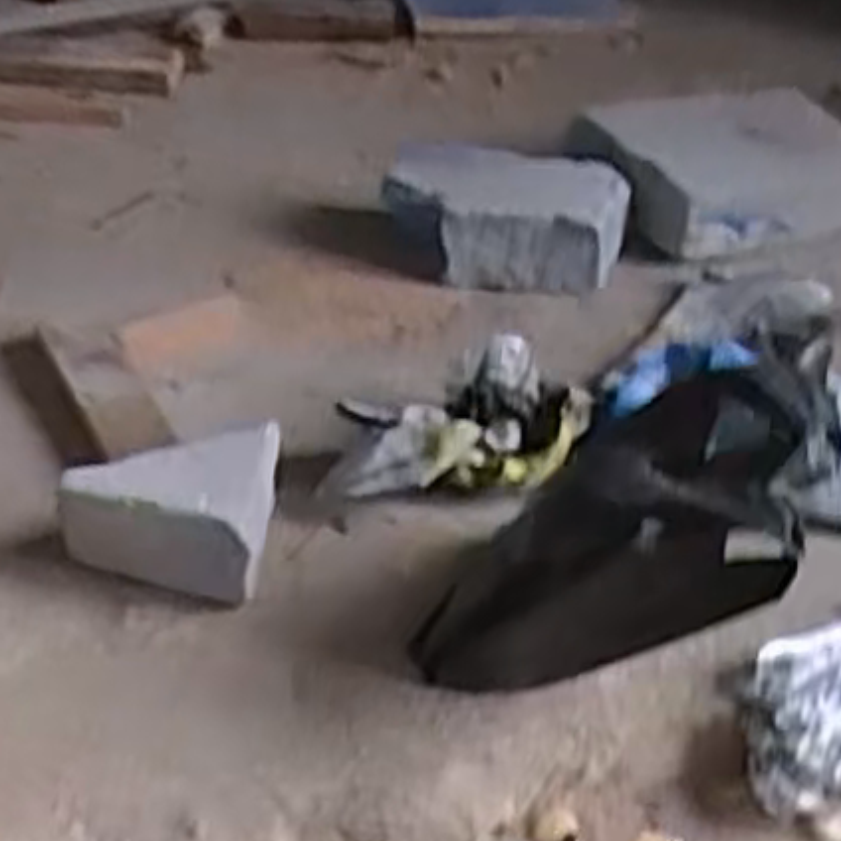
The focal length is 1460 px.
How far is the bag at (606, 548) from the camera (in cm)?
90.4
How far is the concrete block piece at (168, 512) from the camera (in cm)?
96.9
